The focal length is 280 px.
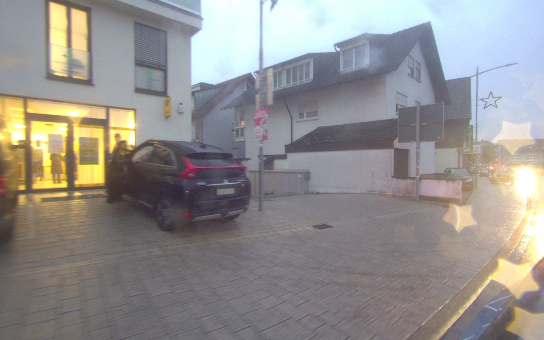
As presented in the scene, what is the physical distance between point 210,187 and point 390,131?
447 inches

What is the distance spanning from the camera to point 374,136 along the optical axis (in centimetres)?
1414

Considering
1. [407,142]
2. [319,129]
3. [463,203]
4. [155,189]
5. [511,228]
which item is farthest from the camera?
[319,129]

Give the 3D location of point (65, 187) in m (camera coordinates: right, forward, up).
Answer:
(-6.50, 9.02, -0.64)

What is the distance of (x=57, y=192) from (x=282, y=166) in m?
11.6

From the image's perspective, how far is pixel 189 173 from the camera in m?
5.15

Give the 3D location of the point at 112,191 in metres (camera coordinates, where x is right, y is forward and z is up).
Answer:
(-3.33, 6.00, -0.51)

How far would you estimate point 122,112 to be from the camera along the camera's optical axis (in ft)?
33.9

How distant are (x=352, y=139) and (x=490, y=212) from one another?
21.4 feet

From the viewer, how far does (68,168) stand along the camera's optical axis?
906 centimetres

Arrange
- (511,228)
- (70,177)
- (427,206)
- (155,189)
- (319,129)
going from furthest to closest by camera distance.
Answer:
(319,129)
(427,206)
(70,177)
(511,228)
(155,189)

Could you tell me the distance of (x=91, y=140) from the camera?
31.0 ft

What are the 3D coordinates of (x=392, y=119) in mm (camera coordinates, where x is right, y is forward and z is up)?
(7006, 15822, 2566)

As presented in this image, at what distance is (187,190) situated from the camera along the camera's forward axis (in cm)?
497

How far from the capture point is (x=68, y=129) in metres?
9.03

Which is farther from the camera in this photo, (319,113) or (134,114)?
(319,113)

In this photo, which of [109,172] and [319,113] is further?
[319,113]

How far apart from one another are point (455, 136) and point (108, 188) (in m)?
33.0

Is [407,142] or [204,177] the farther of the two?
[407,142]

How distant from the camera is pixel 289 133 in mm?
21693

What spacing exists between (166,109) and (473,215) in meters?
11.1

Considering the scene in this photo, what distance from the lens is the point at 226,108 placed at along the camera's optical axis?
31.3 meters

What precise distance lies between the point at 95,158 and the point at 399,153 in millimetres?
13161
